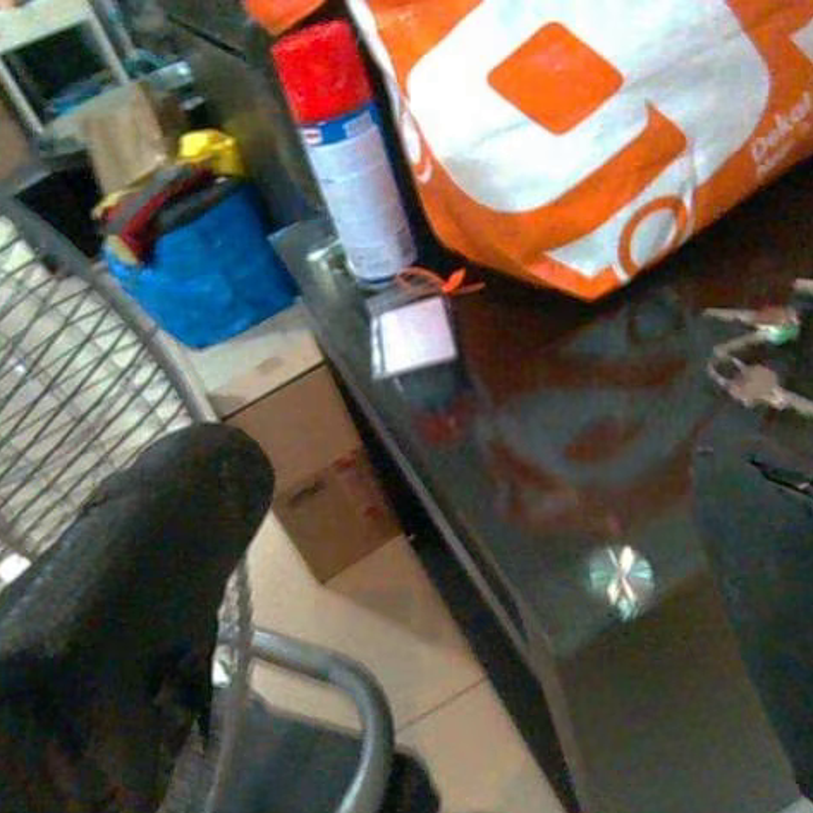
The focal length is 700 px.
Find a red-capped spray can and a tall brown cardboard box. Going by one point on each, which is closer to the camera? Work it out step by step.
Red-capped spray can: at (317, 59), depth ≈ 44.5 cm
Tall brown cardboard box: at (336, 516), depth ≈ 96.0 cm
Compare the depths: 44.5 < 96.0
Closer to the camera: red-capped spray can
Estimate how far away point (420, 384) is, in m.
0.473
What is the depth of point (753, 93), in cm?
42.4
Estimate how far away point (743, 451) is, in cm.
8.6
